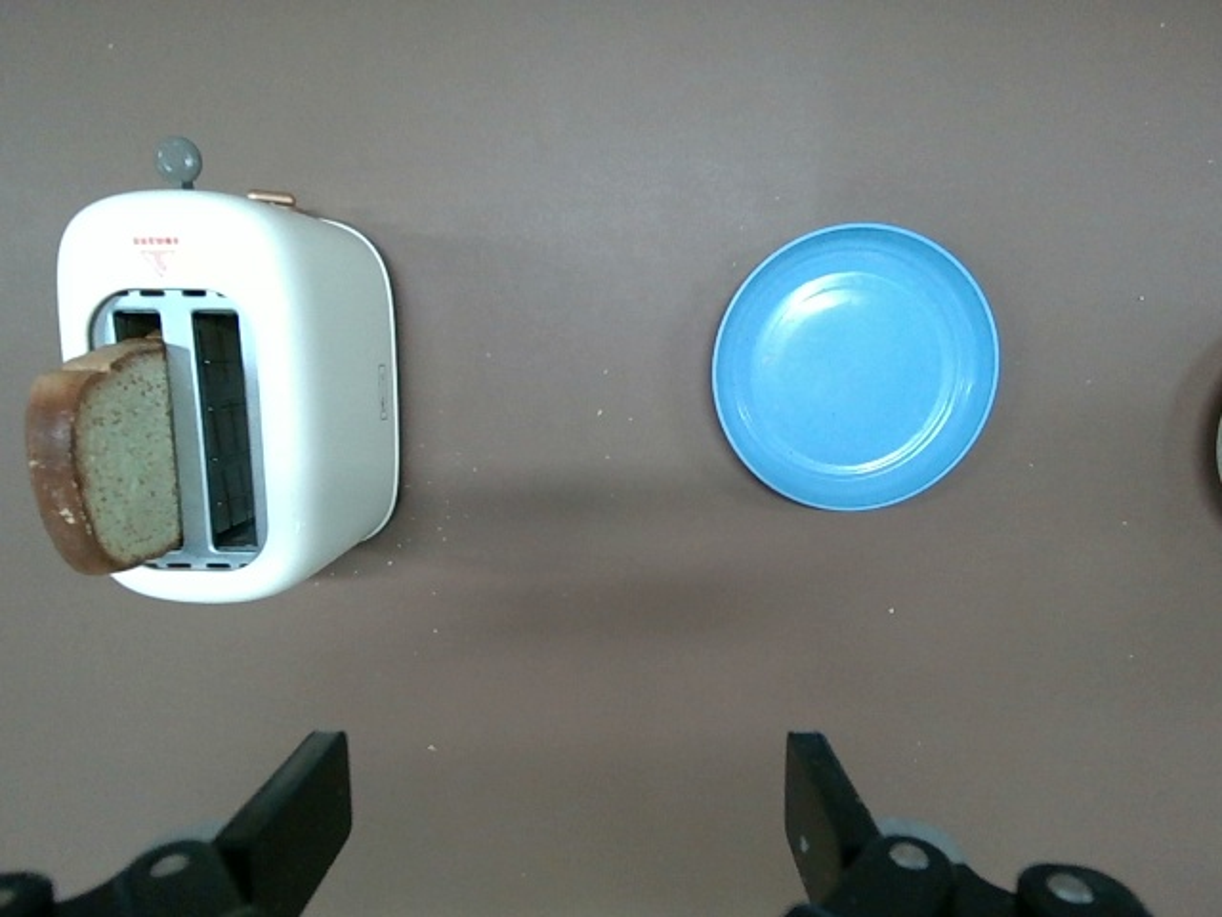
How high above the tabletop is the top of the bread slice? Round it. 9 inches
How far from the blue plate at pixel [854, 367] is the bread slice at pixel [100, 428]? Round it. 18 inches
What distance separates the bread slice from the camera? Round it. 13 inches
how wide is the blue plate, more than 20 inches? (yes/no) no
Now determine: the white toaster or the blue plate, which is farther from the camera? the blue plate
